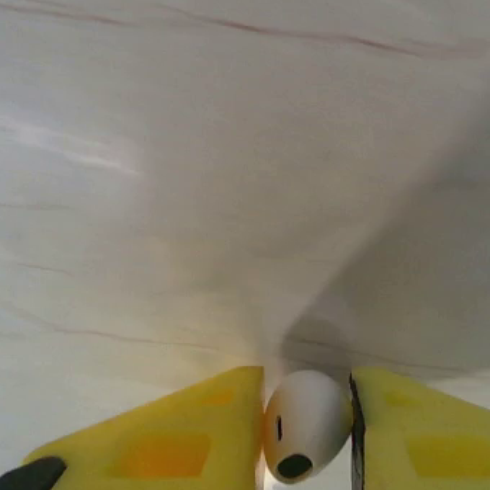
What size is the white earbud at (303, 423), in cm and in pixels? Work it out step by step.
True size ≈ 1.5 cm
Edges: (267, 460), (339, 388)
Size in pixels = √((339 − 267)² + (460 − 388)²) = 102 px
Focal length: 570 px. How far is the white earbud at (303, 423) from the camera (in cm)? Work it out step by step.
Distance from the camera = focal length × true size ÷ size in pixels = 570 × 1.5 ÷ 102 = 8.4 cm
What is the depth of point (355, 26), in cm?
6.6
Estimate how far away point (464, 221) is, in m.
0.079
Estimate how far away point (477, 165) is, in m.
0.075
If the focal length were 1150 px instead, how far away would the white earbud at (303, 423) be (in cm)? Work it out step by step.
Distance from the camera = focal length × true size ÷ size in pixels = 1150 × 1.5 ÷ 102 = 16.9 cm
